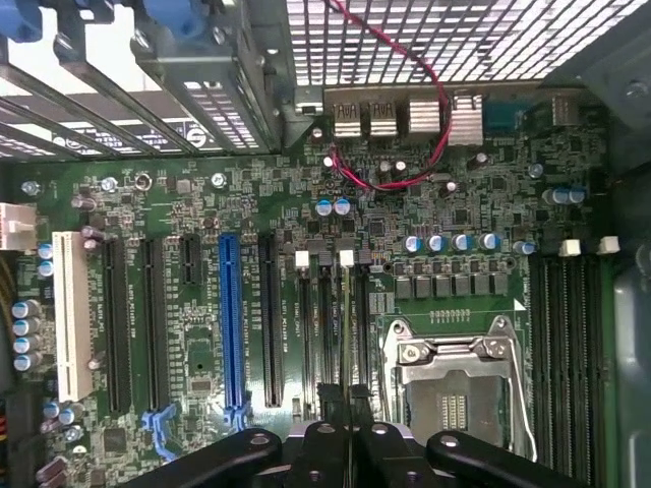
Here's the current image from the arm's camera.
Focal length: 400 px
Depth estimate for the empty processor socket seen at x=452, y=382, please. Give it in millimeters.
Approx. 212 mm.
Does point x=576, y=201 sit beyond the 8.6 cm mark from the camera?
Yep.
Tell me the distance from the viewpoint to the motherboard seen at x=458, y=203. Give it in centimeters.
Approx. 21.6 cm.
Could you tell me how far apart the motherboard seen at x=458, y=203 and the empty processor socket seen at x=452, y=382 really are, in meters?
Approx. 0.096 m.
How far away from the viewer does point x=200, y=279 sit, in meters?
Approx. 0.212 m.
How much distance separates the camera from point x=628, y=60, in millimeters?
Approx. 144 mm.
